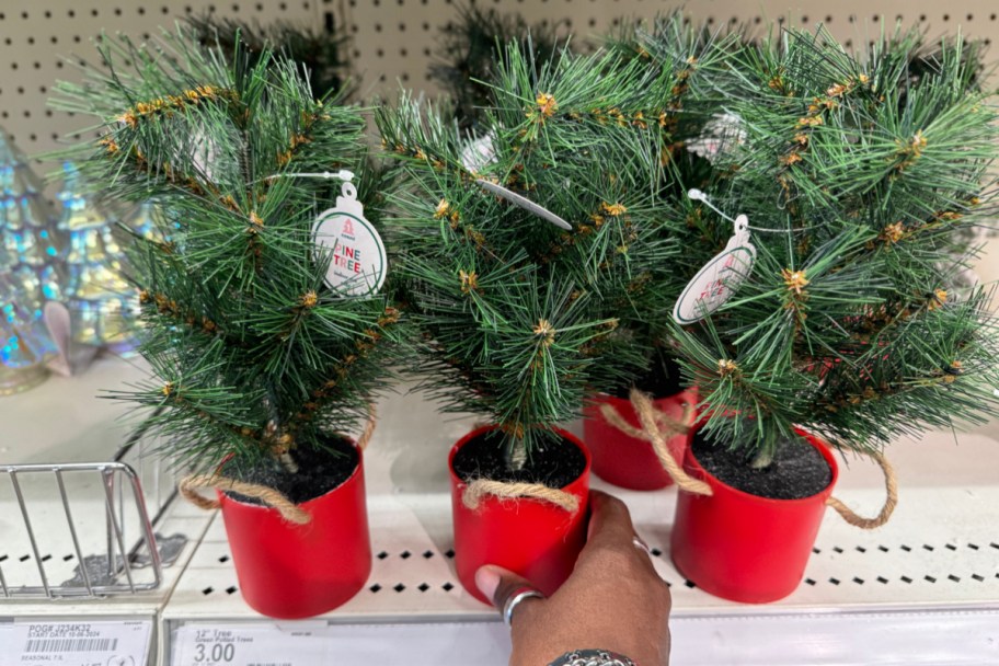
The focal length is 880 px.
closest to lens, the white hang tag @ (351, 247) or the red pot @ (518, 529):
white hang tag
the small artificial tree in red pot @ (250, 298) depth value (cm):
43.8
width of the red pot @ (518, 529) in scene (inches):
3.0
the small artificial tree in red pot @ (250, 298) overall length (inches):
11.8
